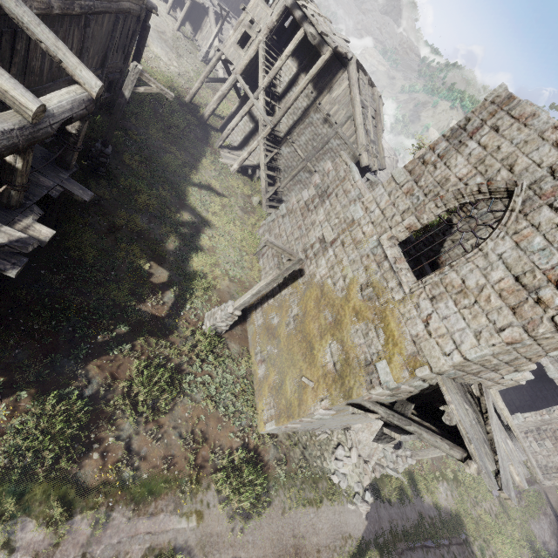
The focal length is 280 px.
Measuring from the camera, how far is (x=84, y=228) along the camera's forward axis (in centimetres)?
1024

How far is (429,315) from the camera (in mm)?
6906

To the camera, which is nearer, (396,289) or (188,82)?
(396,289)

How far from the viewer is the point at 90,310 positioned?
8.98m

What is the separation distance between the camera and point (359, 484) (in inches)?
433

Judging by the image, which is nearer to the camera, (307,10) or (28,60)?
(28,60)

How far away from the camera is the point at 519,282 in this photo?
19.0ft

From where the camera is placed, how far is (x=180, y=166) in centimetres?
1669

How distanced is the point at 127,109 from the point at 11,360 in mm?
14428

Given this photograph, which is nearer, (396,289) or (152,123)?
(396,289)

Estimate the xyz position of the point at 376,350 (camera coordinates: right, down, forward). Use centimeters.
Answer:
(266, 197, 764)

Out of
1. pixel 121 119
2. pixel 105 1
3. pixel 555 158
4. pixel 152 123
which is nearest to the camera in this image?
pixel 555 158

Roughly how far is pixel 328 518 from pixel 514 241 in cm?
1033

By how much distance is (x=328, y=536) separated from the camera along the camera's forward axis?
929cm

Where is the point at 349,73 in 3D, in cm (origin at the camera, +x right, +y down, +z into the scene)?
(442, -1294, 1758)

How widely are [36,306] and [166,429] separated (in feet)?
17.0

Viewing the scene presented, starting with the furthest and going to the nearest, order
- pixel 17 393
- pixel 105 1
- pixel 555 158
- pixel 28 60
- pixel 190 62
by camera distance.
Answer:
pixel 190 62 > pixel 105 1 > pixel 28 60 > pixel 17 393 > pixel 555 158

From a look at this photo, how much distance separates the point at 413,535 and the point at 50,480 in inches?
527

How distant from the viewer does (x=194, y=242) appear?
45.9 ft

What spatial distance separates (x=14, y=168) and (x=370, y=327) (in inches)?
360

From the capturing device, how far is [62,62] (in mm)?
6426

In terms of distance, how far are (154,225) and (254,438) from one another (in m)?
9.83

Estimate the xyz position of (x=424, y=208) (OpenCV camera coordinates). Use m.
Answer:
(4.09, -1.98, 7.87)
